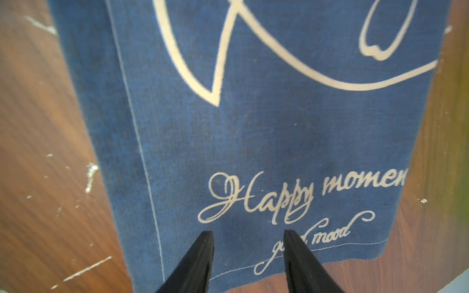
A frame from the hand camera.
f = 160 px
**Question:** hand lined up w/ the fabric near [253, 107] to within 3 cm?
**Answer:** No.

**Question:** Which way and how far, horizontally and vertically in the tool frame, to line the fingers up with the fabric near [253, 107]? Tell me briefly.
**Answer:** You'd move 1 cm to the right and 6 cm up.

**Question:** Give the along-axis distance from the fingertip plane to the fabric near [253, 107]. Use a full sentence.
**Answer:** The fingertips would come level with the fabric near [253, 107] after a forward move of 4 cm.

